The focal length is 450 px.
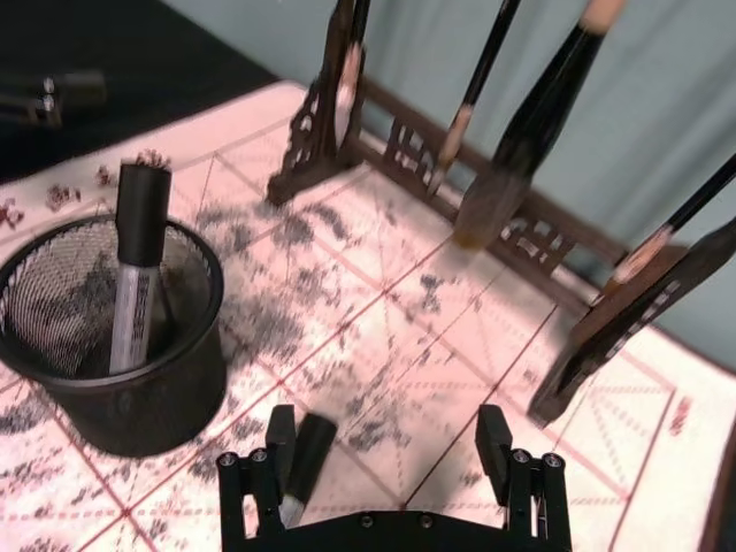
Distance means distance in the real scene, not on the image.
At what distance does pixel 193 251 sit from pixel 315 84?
0.532 feet

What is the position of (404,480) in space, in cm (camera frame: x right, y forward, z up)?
(2.2, 25.3, -11.5)

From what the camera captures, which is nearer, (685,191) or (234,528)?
(234,528)

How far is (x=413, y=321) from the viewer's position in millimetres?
318

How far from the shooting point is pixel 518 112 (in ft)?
0.730

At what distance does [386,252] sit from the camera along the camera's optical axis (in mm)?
354

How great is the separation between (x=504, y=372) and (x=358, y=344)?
0.102 meters

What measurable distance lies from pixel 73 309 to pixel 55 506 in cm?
11.1

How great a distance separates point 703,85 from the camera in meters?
0.277

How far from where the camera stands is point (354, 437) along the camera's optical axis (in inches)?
10.31

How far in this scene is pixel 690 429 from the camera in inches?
12.05

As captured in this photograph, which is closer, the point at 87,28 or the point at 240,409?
the point at 240,409

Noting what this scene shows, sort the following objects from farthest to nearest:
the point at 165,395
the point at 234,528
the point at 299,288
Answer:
1. the point at 299,288
2. the point at 165,395
3. the point at 234,528

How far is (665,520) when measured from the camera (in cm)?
26.4

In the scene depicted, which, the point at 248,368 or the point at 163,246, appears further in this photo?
the point at 248,368

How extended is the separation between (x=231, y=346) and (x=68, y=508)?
0.367ft

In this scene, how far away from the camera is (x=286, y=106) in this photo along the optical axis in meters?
0.447

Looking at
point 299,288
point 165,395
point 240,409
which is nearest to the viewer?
point 165,395

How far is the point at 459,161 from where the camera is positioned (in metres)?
0.284

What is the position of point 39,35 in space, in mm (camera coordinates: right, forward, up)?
(-324, 447, 240)

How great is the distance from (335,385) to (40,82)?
228 millimetres

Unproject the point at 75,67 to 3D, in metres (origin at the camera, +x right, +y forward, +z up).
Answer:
(-0.276, 0.427, 0.199)

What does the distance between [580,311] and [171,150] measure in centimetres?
33.8
